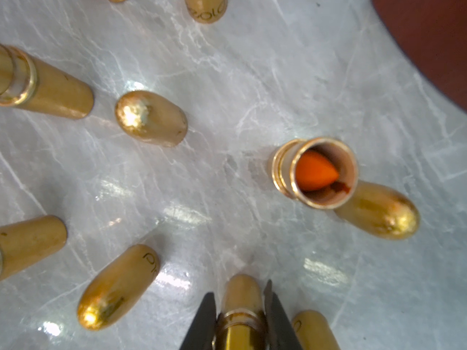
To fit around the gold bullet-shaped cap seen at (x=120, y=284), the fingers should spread 1.7 centimetres.
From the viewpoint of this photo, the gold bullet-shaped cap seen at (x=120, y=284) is 9.0 centimetres away.
